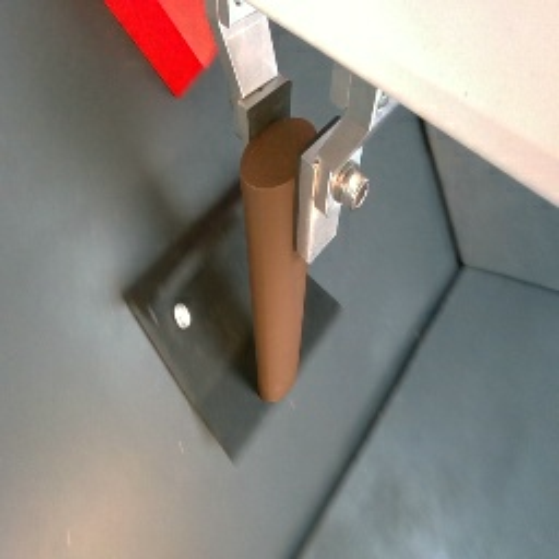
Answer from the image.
Question: Please tell me the depth of the peg near (x=274, y=263) as seen from the camera. Measure in m. Roughly is fine. Format: JSON
Answer: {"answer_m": 0.15}

Question: depth of the surface at (x=25, y=64)
Measure in m. Roughly is fine. Format: JSON
Answer: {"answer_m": 0.18}

Question: What's the depth to the surface at (x=62, y=197), in m? Roughly is fine. Format: JSON
Answer: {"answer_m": 0.20}

Question: Estimate how far from the lens the surface at (x=546, y=306) is. Measure in m. Roughly is fine. Format: JSON
Answer: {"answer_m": 0.40}

Question: Is the surface at (x=143, y=197) more in the foreground than the surface at (x=529, y=354)? Format: JSON
Answer: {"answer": true}

Question: The surface at (x=201, y=298) — depth, in m? Roughly is fine. Format: JSON
Answer: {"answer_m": 0.24}

Question: Range to the surface at (x=483, y=533), in m? Roughly is fine. Format: JSON
Answer: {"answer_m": 0.30}

